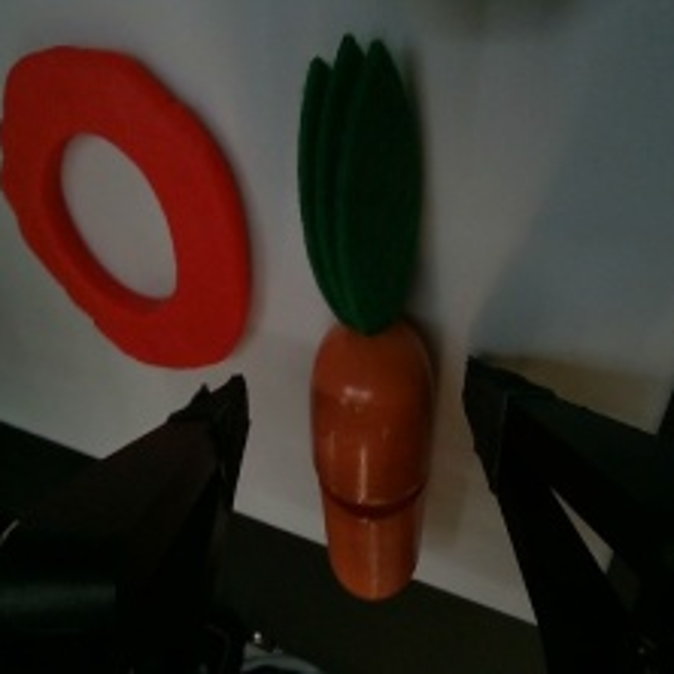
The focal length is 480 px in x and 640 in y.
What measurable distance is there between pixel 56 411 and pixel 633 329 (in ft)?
0.955

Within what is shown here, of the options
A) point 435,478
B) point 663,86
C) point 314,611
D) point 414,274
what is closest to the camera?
point 663,86

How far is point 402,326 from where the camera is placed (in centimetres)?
14.1

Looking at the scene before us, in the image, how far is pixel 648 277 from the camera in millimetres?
120

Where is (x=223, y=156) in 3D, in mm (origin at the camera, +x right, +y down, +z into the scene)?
(-37, -44, 153)

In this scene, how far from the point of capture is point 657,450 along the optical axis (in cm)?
8.8

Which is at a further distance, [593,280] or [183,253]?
[183,253]

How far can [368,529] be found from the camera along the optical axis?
149mm

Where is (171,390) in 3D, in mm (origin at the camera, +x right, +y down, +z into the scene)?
(-77, 19, 222)

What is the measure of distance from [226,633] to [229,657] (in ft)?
0.038

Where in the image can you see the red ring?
(132, 198)

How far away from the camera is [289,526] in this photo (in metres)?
0.234

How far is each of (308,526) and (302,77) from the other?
0.509 ft

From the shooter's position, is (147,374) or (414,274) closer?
(414,274)

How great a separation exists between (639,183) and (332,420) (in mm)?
90

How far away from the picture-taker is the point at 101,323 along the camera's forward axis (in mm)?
202

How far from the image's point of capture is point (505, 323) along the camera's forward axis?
0.141 metres

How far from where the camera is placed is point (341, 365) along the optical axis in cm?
13.7

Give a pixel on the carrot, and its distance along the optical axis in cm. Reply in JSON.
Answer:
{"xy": [371, 450], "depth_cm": 13.7}
